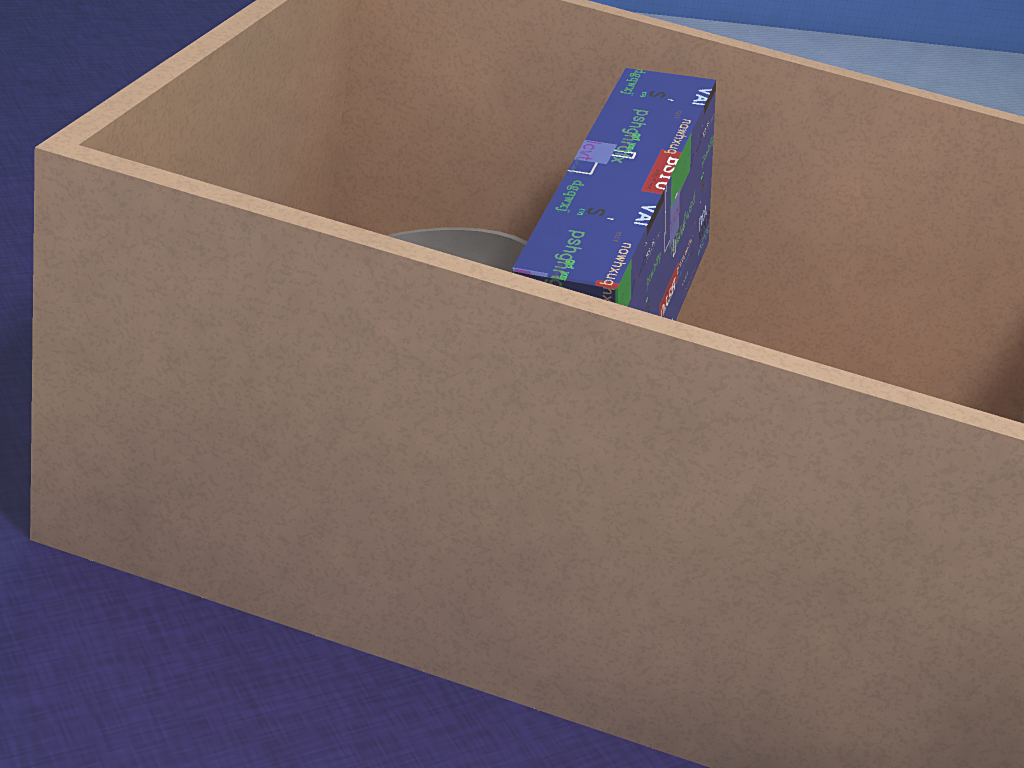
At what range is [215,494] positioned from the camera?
22.26 inches

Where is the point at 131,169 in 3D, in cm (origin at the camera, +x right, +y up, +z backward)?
(-12.7, 7.2, -51.2)

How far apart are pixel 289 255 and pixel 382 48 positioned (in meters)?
0.299

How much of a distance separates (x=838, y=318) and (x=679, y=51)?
0.160 metres

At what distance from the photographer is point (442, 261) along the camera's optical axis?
0.497 metres

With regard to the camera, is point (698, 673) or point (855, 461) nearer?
point (855, 461)

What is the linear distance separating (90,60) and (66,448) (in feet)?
1.637

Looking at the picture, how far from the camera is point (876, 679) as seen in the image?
0.526 metres

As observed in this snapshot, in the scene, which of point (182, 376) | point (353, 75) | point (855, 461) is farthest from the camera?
point (353, 75)

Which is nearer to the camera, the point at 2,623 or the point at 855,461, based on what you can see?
the point at 855,461

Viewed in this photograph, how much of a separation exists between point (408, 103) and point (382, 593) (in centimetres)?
31.3

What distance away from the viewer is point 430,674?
0.580 meters

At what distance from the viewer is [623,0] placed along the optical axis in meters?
3.897

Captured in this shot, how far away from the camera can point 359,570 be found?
1.852 ft

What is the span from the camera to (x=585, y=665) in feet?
1.829

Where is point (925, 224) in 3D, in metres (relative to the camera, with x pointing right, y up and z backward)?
(0.202, 0.078, -0.745)

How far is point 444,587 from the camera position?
1.829ft

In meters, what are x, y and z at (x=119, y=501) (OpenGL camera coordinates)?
(-0.149, -0.045, -0.580)

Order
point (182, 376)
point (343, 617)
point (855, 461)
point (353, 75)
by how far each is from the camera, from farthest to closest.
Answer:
1. point (353, 75)
2. point (343, 617)
3. point (182, 376)
4. point (855, 461)

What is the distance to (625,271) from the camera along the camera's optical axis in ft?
1.940

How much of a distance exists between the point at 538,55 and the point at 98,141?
28.3 centimetres

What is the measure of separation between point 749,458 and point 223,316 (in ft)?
0.606
